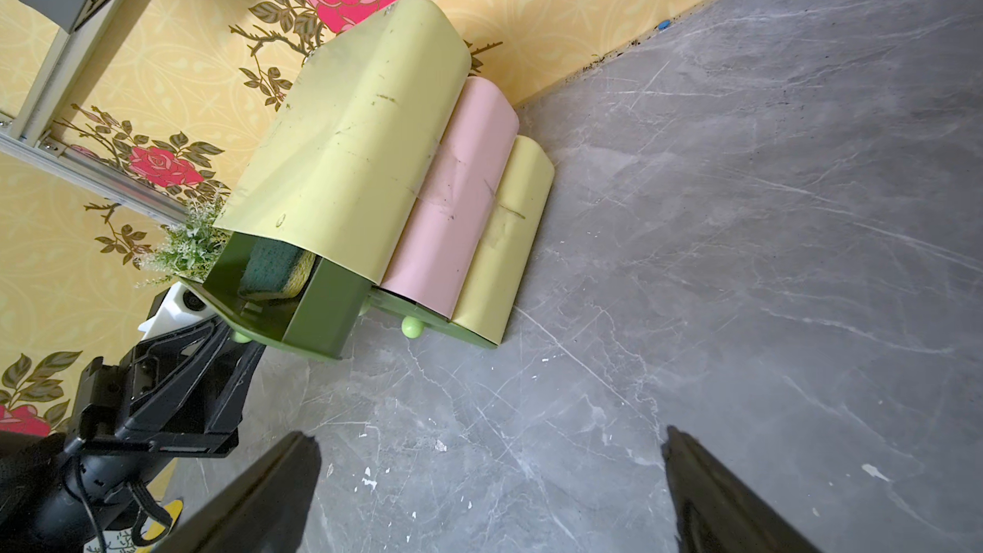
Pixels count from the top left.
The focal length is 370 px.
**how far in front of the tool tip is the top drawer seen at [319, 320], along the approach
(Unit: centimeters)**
11.4 cm.

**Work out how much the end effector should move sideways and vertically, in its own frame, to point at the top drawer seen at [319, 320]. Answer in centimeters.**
Left: 9.7 cm / down: 5.0 cm.

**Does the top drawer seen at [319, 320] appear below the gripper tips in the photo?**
No.

